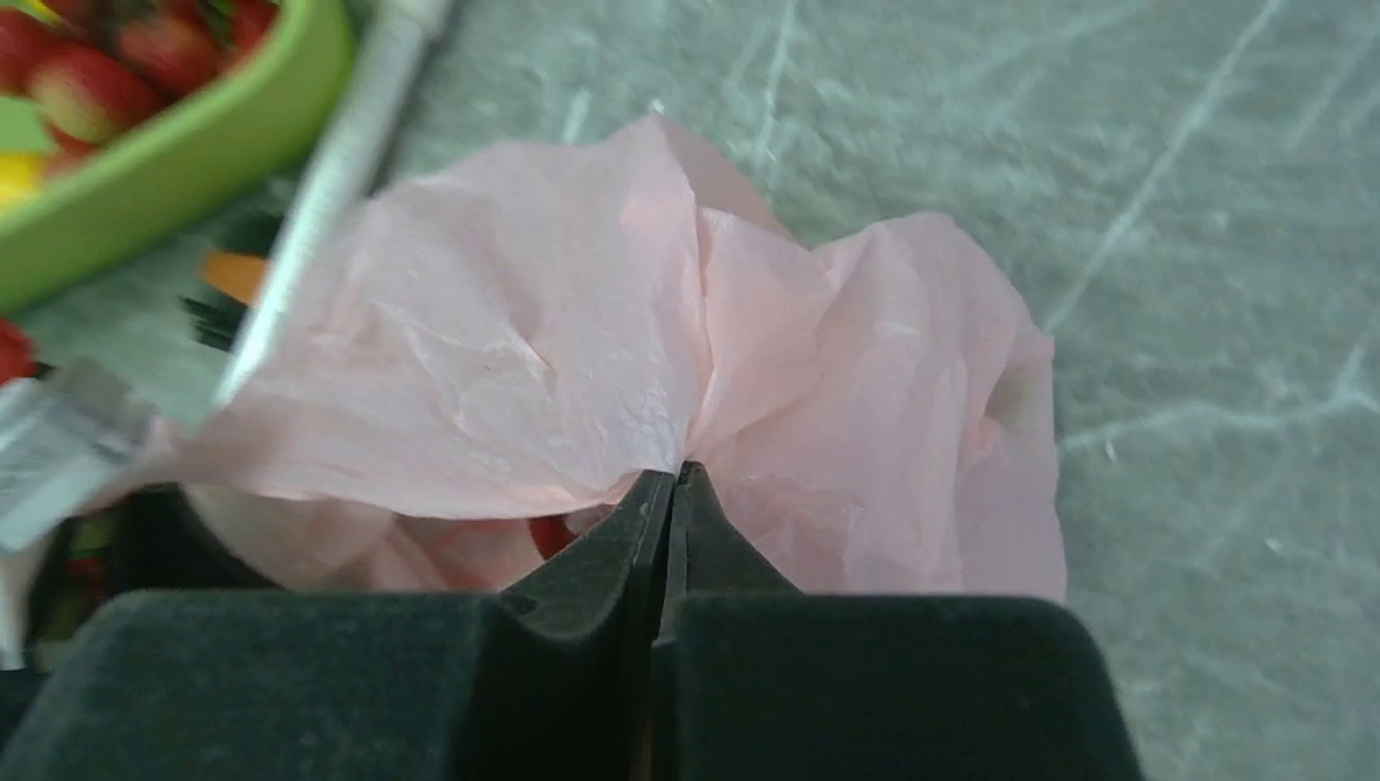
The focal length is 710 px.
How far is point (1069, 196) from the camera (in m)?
0.34
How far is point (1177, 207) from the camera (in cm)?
33.1
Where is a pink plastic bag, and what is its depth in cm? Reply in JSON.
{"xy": [458, 342], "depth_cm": 19.3}
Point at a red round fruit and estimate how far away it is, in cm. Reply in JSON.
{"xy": [88, 90], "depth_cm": 29.7}
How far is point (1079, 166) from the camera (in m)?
0.34
